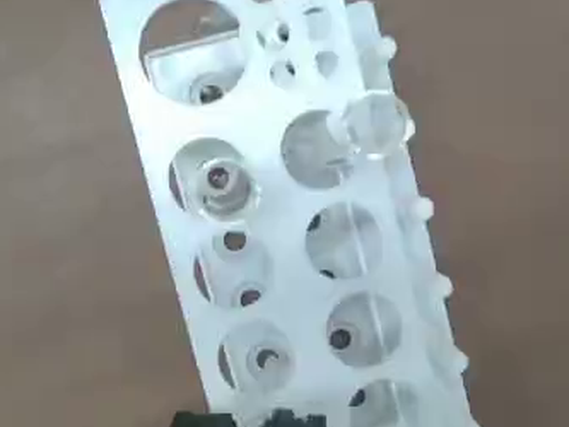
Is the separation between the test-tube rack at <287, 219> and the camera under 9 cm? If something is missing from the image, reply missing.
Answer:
nope
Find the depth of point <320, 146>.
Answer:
roughly 19.7 cm
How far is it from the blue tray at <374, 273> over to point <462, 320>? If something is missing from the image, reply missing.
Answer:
missing
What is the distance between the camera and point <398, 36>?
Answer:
roughly 29.2 cm
